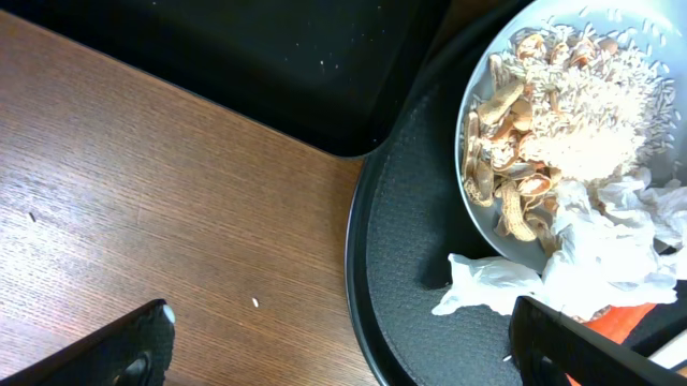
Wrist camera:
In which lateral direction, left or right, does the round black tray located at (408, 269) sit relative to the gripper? right
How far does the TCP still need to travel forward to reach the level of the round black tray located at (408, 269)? 12.6 centimeters
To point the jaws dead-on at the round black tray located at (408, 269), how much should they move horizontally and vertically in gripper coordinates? right: 4.6 centimeters; down: 8.3 centimeters
